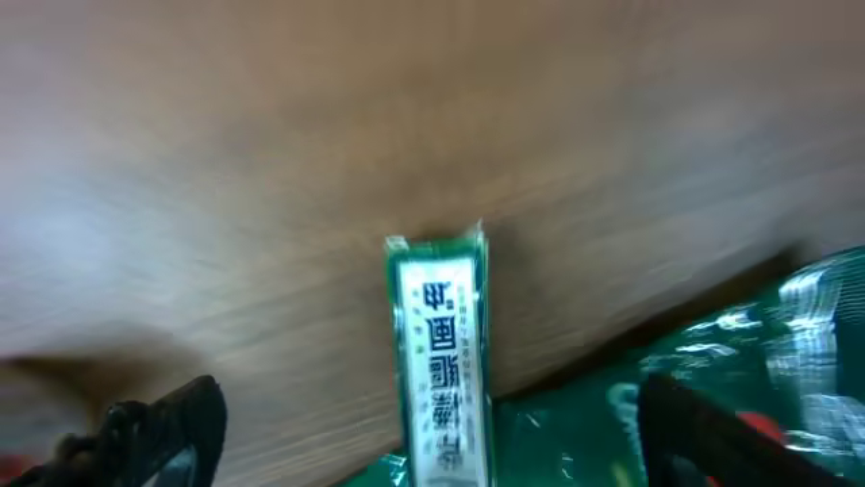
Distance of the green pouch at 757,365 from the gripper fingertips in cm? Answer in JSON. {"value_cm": 14.7}
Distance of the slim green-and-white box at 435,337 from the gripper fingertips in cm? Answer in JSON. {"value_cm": 3.9}
